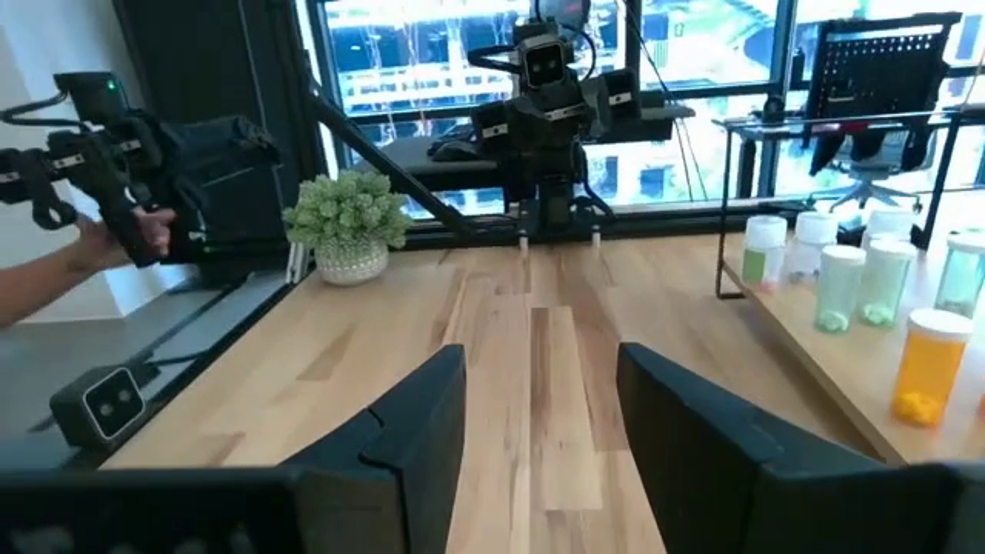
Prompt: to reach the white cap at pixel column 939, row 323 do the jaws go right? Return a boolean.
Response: true

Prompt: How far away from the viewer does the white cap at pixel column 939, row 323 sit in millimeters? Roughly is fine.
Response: Estimated at 257 millimeters.

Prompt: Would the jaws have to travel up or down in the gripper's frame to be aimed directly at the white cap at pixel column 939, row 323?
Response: The gripper should go down.

